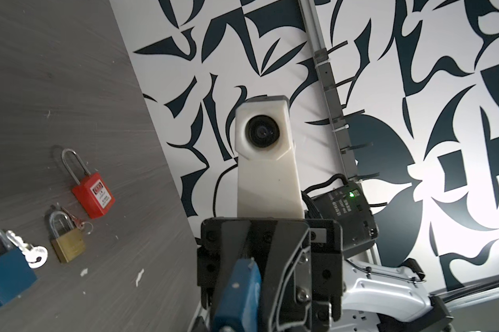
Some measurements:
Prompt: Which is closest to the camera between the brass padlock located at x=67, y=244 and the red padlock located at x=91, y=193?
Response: The brass padlock.

